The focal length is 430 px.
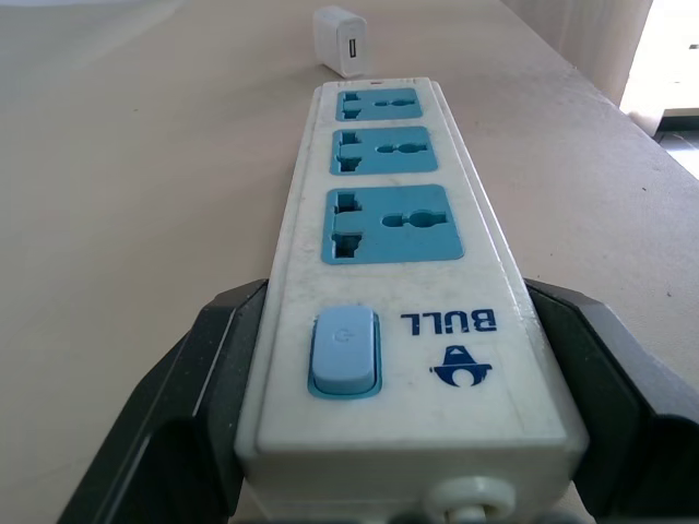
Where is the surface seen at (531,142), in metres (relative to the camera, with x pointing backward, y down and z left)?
(-0.189, -0.054, -0.080)

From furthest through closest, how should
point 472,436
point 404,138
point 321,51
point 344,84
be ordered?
point 321,51, point 344,84, point 404,138, point 472,436

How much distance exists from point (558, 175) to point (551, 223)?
35 mm

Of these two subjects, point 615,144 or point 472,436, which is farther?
point 615,144

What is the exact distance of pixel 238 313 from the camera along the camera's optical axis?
0.075 meters

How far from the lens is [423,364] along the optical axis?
73 mm

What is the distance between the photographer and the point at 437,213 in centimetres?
10.6

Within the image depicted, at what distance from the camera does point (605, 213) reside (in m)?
0.149

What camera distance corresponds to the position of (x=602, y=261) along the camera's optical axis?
0.130m

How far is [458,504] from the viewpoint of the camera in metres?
0.068

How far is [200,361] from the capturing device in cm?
6.5

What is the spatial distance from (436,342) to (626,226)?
10.6 cm

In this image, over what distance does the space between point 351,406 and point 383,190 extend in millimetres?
64

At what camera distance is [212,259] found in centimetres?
13.8

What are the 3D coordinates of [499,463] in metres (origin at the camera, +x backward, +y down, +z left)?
(-0.065, 0.030, -0.023)

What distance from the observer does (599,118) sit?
0.205m

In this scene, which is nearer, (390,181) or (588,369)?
(588,369)

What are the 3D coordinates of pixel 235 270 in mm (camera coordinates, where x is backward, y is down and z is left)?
(-132, 2, 35)

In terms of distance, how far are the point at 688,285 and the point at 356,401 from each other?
0.112 meters

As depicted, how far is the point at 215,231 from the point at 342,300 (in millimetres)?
81

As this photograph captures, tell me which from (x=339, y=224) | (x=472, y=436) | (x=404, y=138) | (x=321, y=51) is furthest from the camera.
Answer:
(x=321, y=51)

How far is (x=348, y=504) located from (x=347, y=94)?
0.495 ft
